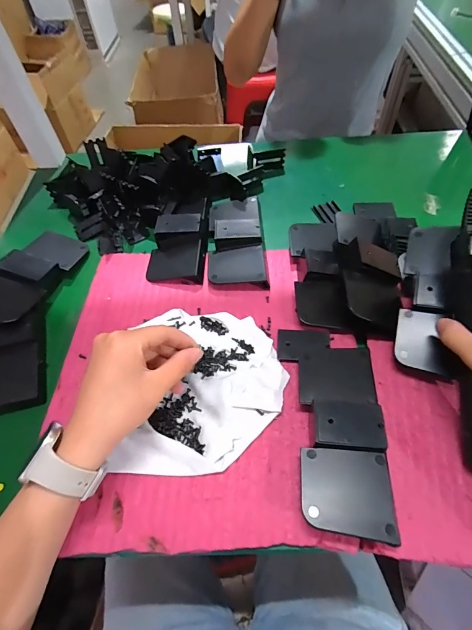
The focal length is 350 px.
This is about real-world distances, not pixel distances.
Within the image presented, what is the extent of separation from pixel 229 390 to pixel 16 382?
8.79 inches

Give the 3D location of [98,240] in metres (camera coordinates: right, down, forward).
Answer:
(-0.195, -0.105, 0.491)

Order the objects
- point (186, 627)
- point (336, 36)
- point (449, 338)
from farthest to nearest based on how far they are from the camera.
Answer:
point (336, 36)
point (186, 627)
point (449, 338)

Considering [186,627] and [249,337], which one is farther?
[186,627]

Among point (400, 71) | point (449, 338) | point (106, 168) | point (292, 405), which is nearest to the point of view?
point (449, 338)

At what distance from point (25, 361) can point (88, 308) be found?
0.291ft

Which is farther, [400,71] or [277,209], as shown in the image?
[400,71]

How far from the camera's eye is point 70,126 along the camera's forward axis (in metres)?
2.04

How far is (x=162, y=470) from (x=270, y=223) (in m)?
0.35

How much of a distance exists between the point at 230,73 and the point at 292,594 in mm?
914

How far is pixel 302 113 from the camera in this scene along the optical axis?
0.76m

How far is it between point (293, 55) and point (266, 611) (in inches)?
36.27

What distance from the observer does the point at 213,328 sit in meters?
0.39

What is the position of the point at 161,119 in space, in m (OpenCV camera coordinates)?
(-0.321, -0.838, 1.487)

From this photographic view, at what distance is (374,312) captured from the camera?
367 millimetres

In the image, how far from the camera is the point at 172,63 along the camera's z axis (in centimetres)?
177.0

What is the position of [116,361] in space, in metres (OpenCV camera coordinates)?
(-0.091, 0.036, 0.263)

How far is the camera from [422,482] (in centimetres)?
29.5

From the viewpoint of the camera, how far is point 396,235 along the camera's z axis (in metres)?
0.45

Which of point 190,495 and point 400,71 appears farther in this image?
point 400,71

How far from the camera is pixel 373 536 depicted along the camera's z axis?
0.26 m

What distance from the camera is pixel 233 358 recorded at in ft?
1.20

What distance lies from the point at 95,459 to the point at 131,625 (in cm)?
35.2
